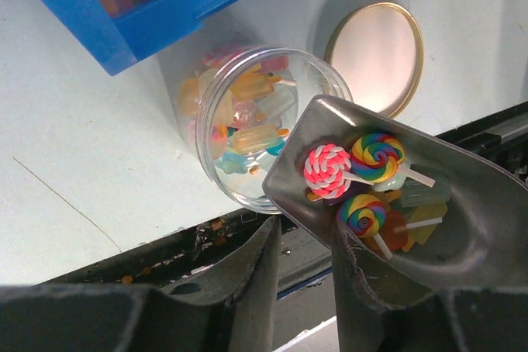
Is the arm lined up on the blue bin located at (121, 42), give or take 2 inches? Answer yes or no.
no
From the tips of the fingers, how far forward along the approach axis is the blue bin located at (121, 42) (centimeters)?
About 2.6 centimeters along the axis.
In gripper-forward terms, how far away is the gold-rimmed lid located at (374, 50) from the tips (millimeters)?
Looks like 146 millimeters.
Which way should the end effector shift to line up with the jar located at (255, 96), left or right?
That's left.
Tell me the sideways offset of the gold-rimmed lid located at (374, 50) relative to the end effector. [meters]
That's 0.050 meters to the right.
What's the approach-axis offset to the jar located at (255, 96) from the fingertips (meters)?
Looks like 0.081 meters.
